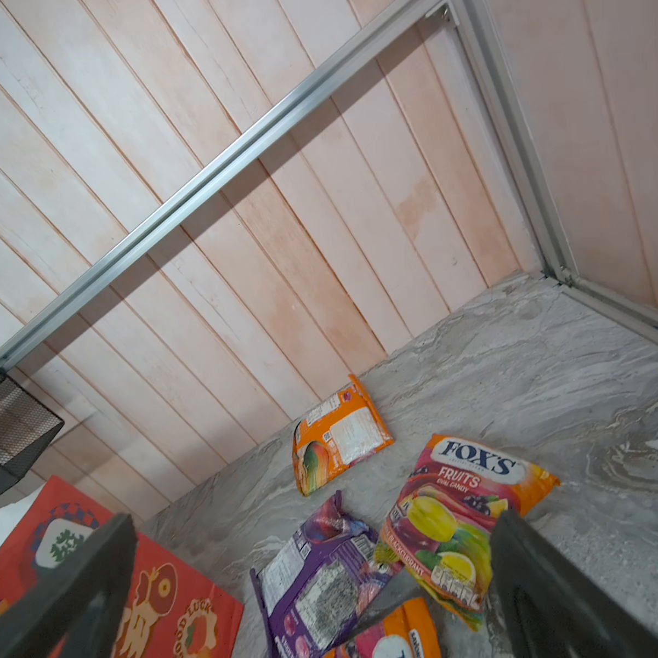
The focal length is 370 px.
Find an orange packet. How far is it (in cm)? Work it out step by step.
Pixel: (339, 432)
Edge pixels: (292, 457), (374, 407)
Size in pixels = √((374 - 292)² + (457 - 407)²) = 96 px
Physical size ≈ 14.1 cm
Depth = focal length · physical size / size in pixels = 370 · 14.1 / 96 = 54.3 cm
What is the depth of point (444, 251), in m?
0.56
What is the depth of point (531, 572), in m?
0.08
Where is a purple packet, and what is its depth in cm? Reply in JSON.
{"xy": [324, 579], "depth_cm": 37.1}
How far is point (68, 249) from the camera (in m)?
0.53
